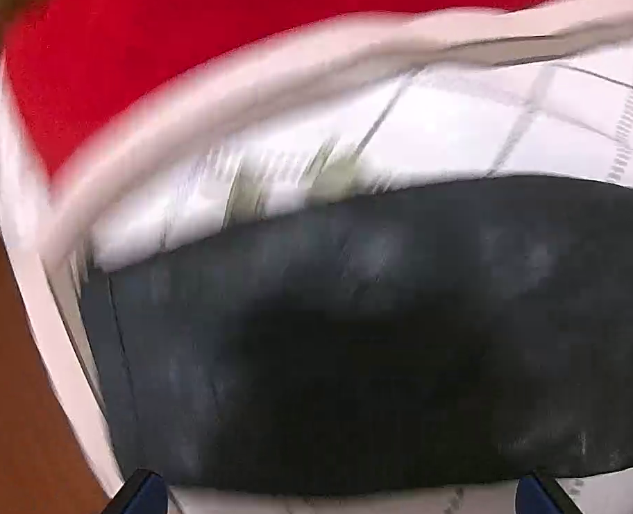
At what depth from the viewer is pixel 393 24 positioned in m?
0.201

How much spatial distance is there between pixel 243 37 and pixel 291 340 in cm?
17.4

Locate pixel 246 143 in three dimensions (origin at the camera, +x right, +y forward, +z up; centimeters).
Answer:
(-3.3, 20.1, 5.6)

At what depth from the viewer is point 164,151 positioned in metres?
0.205

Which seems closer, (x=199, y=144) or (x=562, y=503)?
(x=562, y=503)

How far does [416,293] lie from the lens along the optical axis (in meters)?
0.156

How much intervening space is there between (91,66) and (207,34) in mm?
77

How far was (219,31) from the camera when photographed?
220mm

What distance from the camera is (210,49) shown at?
22.1cm

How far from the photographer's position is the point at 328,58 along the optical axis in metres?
0.200

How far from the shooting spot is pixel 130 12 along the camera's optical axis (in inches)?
8.54

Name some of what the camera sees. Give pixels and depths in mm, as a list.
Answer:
- large dark navy garment (441, 329): 152 mm

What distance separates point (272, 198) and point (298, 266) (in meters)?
0.043

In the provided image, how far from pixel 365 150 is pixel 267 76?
63 millimetres

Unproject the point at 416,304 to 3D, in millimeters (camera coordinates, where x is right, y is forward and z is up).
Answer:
(37, 155, -17)

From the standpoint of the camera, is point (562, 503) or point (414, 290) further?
point (414, 290)

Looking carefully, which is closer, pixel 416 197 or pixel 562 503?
pixel 562 503

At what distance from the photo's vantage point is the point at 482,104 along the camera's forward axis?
0.191 meters
